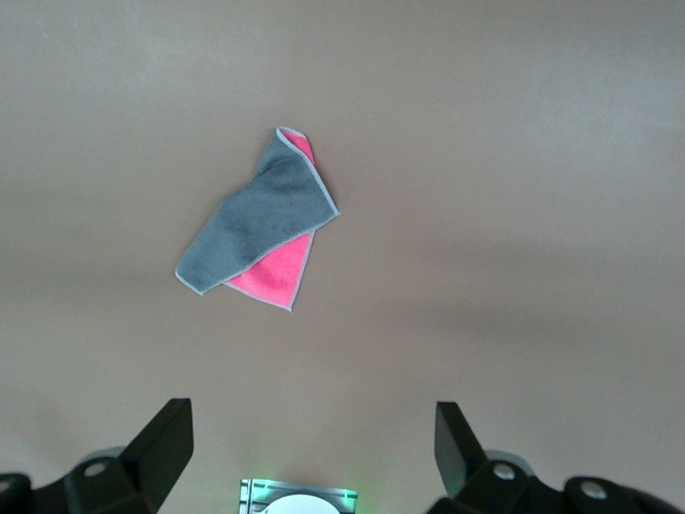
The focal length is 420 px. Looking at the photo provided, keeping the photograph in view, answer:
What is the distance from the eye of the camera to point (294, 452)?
0.671 metres

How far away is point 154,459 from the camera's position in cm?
12.0

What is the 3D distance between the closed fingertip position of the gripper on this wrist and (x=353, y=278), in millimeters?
420

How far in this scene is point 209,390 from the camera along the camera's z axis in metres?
0.638

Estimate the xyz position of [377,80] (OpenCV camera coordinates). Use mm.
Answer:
(39, -218, 505)

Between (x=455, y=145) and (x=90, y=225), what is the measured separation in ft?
1.641

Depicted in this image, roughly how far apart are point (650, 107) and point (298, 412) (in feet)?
2.102

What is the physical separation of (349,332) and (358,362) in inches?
2.03

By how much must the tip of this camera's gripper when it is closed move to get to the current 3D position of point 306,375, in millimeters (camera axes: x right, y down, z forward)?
(-48, 117, 464)

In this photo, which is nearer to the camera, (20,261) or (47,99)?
(47,99)

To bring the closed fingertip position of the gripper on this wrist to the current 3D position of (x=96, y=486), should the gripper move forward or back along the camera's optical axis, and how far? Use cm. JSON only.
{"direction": "back", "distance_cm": 6.6}

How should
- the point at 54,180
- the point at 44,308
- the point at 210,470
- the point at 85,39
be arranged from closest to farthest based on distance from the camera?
1. the point at 85,39
2. the point at 54,180
3. the point at 44,308
4. the point at 210,470

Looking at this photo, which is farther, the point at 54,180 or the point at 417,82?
the point at 54,180

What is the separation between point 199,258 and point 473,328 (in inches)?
15.83

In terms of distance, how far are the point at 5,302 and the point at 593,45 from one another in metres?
0.859

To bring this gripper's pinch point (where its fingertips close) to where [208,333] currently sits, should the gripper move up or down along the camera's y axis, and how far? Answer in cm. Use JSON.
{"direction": "down", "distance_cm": 5.1}

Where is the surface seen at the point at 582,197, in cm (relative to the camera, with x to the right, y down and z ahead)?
(31.5, -8.1, 54.6)

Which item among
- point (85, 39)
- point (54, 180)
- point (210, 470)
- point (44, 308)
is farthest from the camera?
point (210, 470)

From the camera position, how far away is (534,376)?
2.055ft

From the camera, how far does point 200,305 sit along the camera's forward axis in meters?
0.596

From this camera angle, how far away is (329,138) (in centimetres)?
52.7

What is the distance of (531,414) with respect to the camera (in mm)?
647

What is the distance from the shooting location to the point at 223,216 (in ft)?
1.787

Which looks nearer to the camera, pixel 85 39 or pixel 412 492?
pixel 85 39

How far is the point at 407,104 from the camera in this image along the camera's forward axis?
0.513 m

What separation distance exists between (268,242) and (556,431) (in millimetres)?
540

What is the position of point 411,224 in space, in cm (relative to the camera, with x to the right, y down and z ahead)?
(8.9, -4.6, 55.8)
